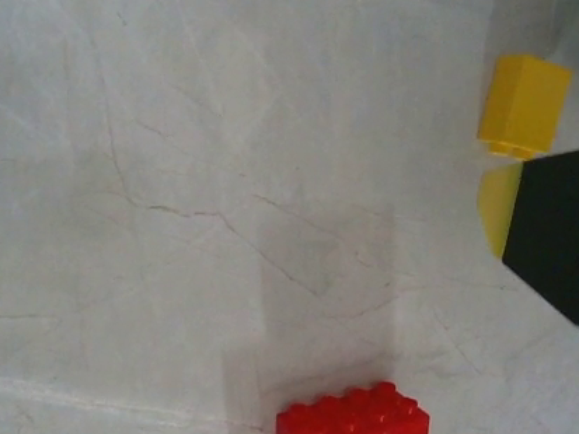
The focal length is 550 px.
Which side of the image has the yellow lego near (526, 97) in it, right or left?
a. right b. left
Answer: a. right
Suppose the yellow lego near (526, 97) gets bumped rightward in the photo. Does that move it toward the centre?
a. no b. yes
Answer: a. no
